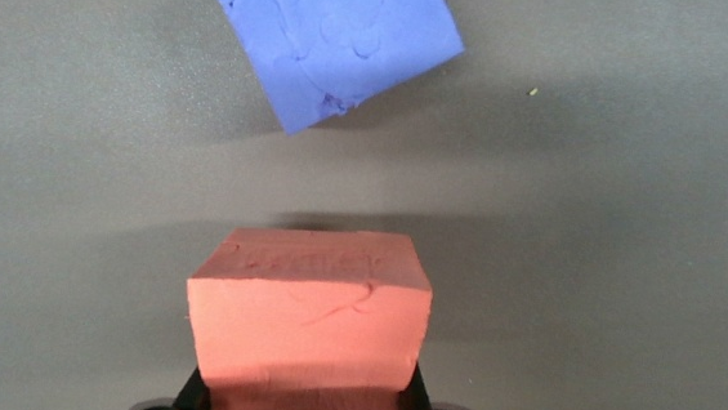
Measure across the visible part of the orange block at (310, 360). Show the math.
Actual size: about 5.7 cm
Edge pixels: (198, 357), (415, 363)
Size in pixels = sqrt((415 - 198)^2 + (363 - 357)^2) = 217 px
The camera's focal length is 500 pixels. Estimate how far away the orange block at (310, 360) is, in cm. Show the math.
Distance from the camera = focal length * actual size / size in pixels = 500 * 5.7 / 217 = 13.1 cm
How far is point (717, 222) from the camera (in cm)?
22.2
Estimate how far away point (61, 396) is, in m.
0.236
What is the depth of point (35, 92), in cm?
20.7
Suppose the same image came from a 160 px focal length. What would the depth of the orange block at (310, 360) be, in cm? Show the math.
Distance from the camera = focal length * actual size / size in pixels = 160 * 5.7 / 217 = 4.2 cm
